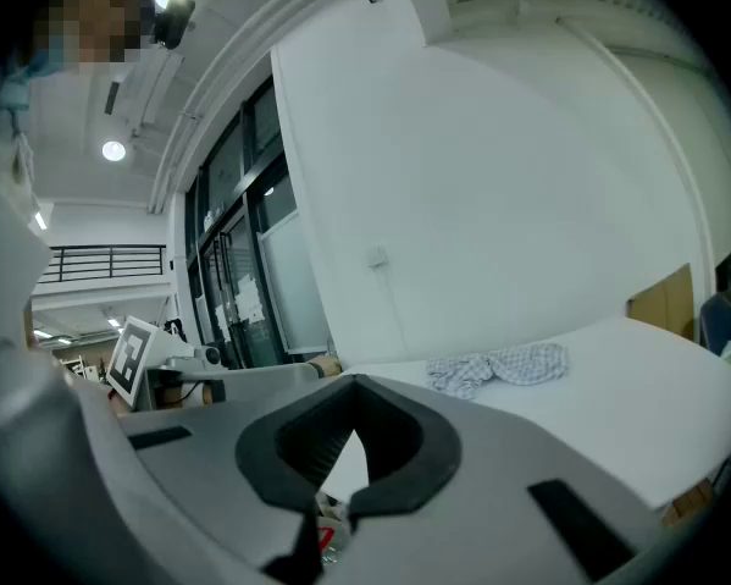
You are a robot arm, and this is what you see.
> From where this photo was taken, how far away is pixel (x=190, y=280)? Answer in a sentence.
Pixel (x=190, y=280) sits about 2772 millimeters away.
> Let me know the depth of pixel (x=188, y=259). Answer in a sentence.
I'd estimate 2696 millimeters.
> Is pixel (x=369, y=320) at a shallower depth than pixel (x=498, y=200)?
No
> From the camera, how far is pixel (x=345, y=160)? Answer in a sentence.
I'd estimate 867 millimeters.
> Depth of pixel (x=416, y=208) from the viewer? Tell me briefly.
Somewhere near 752 millimeters.
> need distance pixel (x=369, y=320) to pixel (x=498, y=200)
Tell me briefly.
About 783 millimeters apart.
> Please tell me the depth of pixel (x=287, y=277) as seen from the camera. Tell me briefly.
Estimated at 1600 millimeters.
